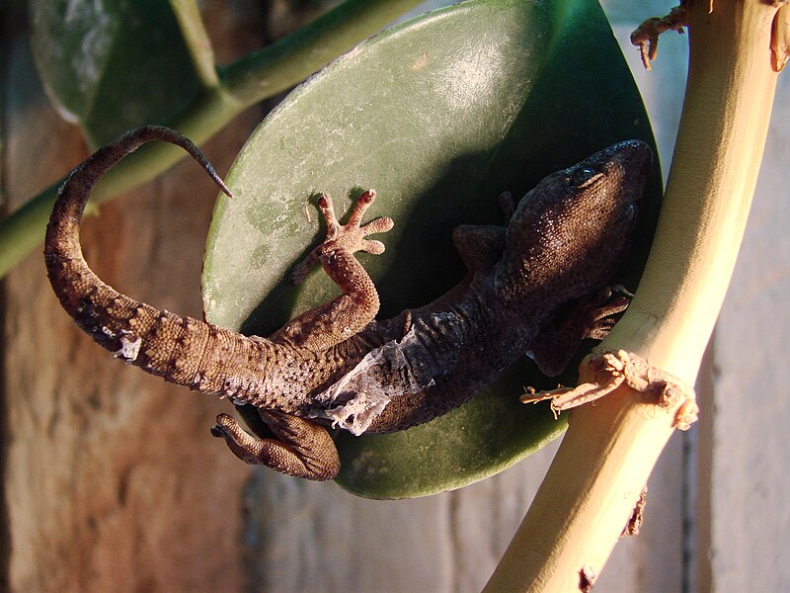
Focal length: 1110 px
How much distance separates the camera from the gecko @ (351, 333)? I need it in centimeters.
14.3

